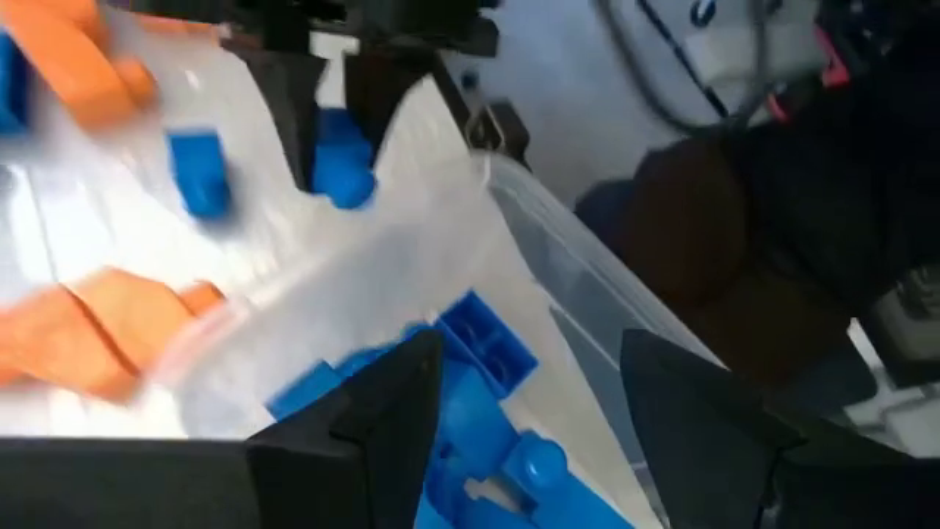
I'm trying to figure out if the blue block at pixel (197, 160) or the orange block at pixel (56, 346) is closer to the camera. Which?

the orange block

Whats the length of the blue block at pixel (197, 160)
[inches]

2.4 inches

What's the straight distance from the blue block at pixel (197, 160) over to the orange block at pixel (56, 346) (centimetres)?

13.7 centimetres

